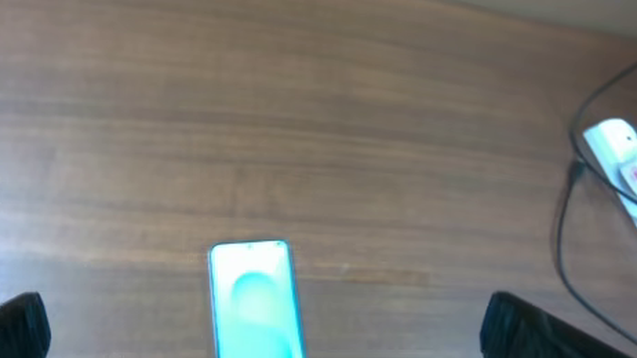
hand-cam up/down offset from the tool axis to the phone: Down by 20.9 cm
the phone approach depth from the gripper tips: 19.9 cm
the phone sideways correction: Left by 0.9 cm
